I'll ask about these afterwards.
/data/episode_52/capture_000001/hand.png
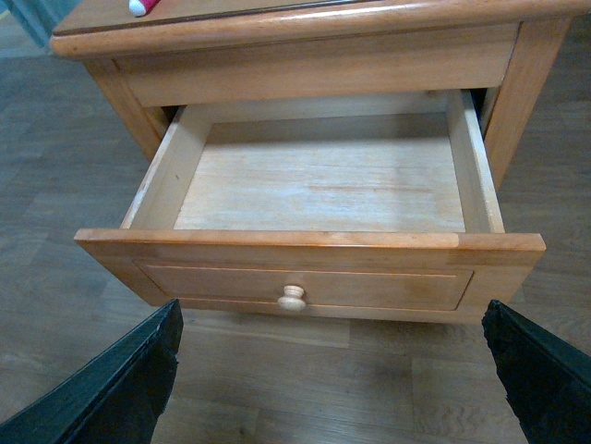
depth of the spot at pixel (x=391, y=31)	12.5 inches
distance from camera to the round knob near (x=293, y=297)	13.2 inches
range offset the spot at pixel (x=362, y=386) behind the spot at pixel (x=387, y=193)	6.4 inches
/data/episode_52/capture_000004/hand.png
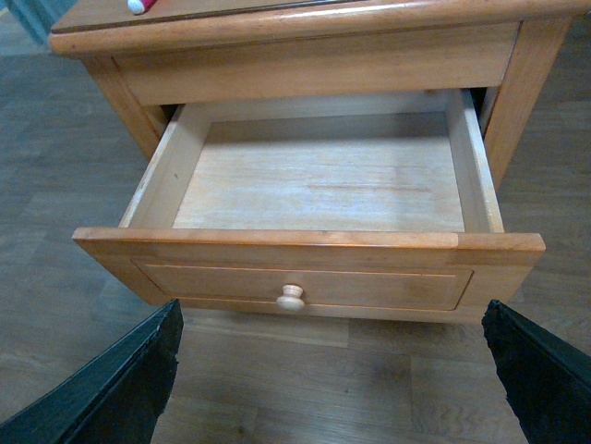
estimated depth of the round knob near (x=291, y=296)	13.2 inches
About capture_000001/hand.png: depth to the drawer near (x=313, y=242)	11.1 inches
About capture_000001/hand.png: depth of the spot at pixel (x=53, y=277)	33.0 inches
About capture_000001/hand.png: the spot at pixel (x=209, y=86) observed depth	15.5 inches
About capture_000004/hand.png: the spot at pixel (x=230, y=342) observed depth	26.6 inches
